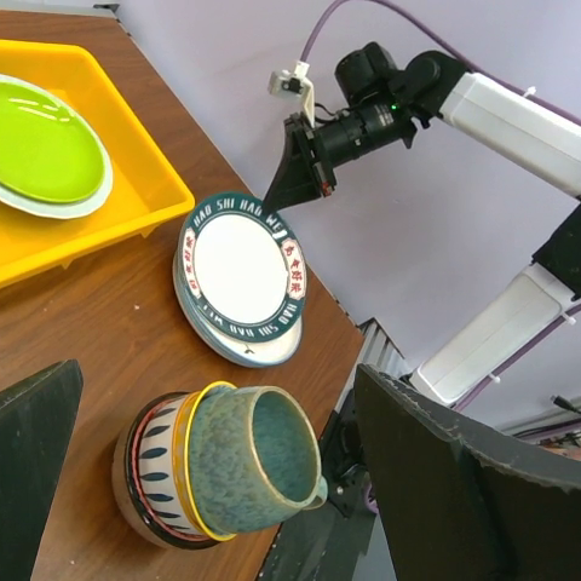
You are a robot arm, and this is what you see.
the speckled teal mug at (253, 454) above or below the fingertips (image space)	below
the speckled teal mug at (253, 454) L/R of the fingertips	right
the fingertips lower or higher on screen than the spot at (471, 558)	higher
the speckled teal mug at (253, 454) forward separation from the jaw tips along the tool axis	5 centimeters
